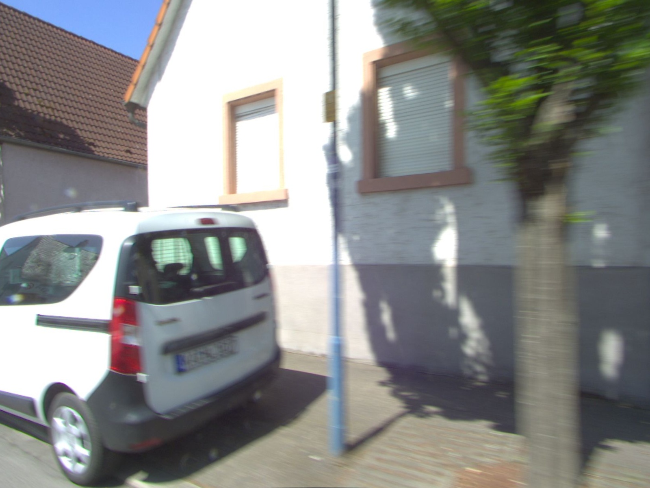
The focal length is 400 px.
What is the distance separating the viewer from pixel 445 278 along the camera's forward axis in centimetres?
431

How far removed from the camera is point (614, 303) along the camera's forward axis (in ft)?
11.7

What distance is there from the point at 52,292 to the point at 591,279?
440 centimetres

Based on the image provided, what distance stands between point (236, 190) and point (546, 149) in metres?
4.74

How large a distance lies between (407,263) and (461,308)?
0.74 meters

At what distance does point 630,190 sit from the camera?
358 centimetres

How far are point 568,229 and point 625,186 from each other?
6.94ft

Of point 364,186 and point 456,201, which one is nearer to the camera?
point 456,201

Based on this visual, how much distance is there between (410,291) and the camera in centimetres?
452

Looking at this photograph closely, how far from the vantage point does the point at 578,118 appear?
2.02 m

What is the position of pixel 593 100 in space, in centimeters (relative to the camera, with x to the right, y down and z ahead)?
(129, -66, 195)

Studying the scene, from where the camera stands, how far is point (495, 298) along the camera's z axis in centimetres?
408

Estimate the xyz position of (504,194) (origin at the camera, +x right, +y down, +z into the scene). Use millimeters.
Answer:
(1818, -479, 4089)

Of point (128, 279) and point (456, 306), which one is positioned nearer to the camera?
point (128, 279)

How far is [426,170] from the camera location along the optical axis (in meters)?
4.63

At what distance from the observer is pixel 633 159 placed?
11.6ft

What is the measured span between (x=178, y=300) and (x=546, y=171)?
7.31 ft

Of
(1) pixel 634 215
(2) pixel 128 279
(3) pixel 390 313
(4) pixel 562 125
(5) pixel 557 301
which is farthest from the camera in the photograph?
(3) pixel 390 313

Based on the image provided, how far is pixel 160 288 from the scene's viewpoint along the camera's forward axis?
8.06 feet

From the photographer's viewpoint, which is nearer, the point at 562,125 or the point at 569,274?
the point at 562,125

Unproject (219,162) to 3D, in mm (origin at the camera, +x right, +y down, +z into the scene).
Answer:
(-1618, -1189, 6070)

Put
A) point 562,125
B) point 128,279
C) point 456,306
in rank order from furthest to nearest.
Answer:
point 456,306 > point 128,279 > point 562,125

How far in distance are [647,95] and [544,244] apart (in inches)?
32.1
